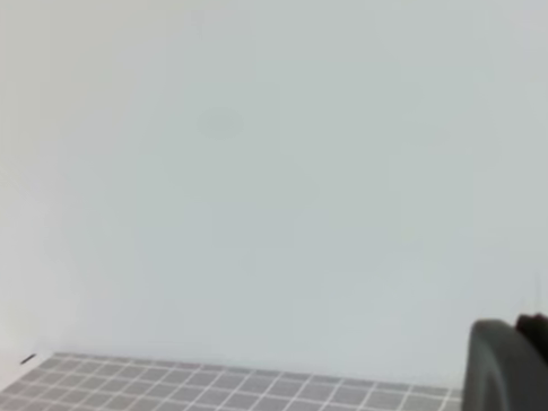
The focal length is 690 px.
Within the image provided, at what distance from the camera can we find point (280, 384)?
70.4 cm

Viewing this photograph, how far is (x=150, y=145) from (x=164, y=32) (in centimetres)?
11.9

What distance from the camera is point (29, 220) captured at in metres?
0.834

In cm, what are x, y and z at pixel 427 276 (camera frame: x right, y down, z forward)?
(14.4, 6.7, 65.2)

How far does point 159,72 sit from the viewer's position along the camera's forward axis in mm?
696

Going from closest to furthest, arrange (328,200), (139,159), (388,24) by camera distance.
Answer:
(388,24) → (328,200) → (139,159)

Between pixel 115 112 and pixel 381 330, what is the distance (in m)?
0.358

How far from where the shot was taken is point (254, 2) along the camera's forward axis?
63.5cm

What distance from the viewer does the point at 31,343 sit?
0.901 meters

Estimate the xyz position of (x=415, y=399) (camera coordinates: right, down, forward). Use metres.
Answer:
(0.130, 0.179, 0.638)

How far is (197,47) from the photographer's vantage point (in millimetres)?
672

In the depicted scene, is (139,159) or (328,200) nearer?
(328,200)

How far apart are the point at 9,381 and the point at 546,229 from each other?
624 mm

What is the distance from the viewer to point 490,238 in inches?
24.36

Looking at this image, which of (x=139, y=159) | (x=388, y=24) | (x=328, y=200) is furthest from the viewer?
(x=139, y=159)

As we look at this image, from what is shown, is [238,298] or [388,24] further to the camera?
[238,298]

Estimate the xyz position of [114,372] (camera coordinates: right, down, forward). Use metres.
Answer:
(-0.187, 0.196, 0.797)

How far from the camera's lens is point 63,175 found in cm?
79.0

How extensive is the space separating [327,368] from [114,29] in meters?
0.414

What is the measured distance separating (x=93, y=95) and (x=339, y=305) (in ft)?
1.126

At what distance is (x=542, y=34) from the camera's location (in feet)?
1.820

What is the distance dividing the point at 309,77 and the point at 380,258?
184 millimetres

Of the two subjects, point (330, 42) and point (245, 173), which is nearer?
point (330, 42)
